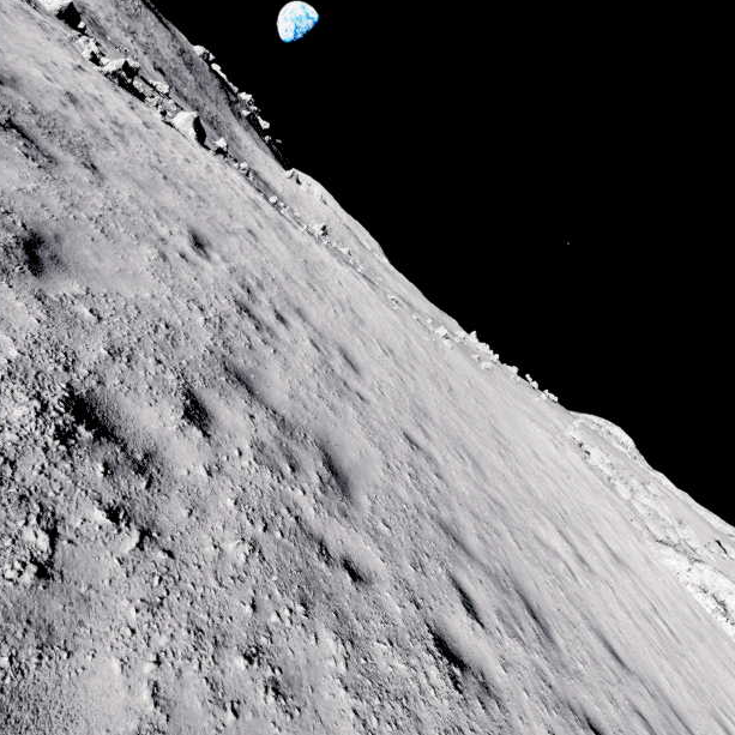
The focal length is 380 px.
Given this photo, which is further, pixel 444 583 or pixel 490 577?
pixel 490 577

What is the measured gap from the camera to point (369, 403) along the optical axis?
25.7ft

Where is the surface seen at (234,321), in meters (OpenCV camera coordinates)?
(-2.15, -0.74, 6.23)

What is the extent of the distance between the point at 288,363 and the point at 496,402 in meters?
12.6

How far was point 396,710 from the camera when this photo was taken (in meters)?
3.07

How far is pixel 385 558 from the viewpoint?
4.44 metres

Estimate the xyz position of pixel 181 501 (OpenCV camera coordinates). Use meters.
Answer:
(-1.48, 1.07, 3.06)

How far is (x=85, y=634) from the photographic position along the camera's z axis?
6.66 ft

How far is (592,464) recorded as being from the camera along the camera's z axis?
18140 mm

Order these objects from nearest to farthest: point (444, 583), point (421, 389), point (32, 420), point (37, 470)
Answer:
1. point (37, 470)
2. point (32, 420)
3. point (444, 583)
4. point (421, 389)

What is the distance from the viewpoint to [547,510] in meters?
10.8

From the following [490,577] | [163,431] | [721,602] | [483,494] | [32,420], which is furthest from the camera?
[721,602]

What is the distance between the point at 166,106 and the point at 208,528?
1599 inches

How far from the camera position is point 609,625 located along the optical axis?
7979 mm

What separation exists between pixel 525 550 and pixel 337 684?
243 inches

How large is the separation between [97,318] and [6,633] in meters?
2.96

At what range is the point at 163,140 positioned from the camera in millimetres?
12993

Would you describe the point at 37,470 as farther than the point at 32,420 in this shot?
No

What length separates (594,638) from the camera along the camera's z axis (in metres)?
6.96

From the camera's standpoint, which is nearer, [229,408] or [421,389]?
[229,408]

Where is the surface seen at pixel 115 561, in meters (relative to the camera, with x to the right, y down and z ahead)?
(-1.56, 1.21, 2.39)

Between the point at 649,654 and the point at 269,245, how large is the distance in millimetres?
14076

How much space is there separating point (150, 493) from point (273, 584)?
121 centimetres
